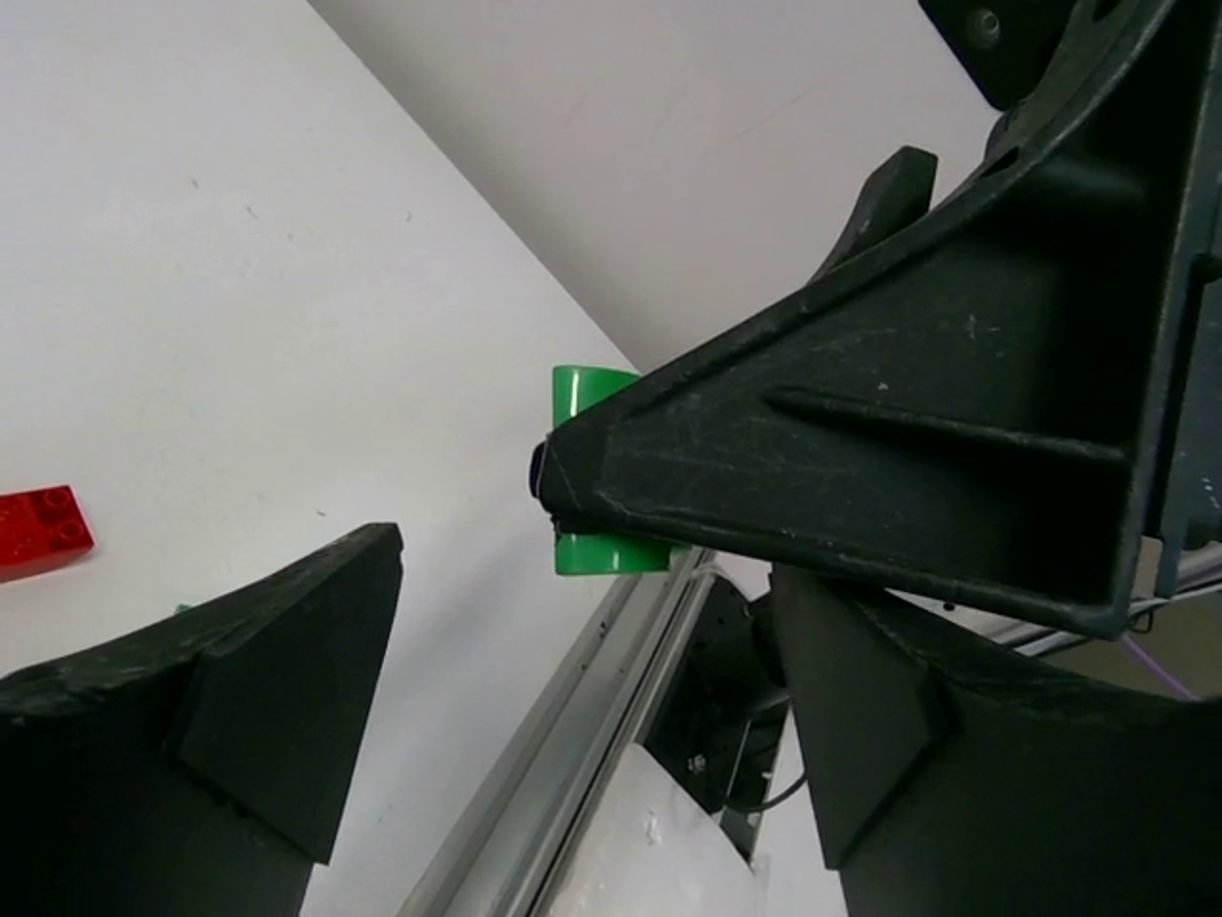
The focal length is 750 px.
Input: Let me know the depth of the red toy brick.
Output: 0.311 meters
